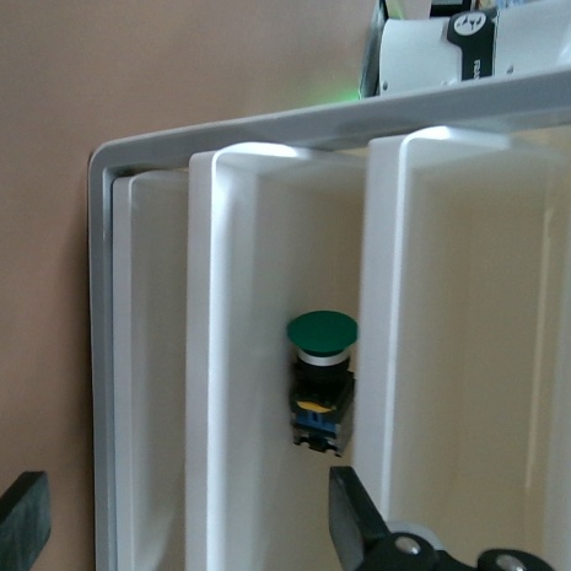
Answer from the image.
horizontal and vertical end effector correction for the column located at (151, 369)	27 mm left, 17 mm up
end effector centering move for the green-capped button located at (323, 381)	66 mm right, 9 mm up
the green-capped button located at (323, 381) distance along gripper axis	97 mm
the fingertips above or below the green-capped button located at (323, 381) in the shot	below
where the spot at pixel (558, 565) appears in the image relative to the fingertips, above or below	below
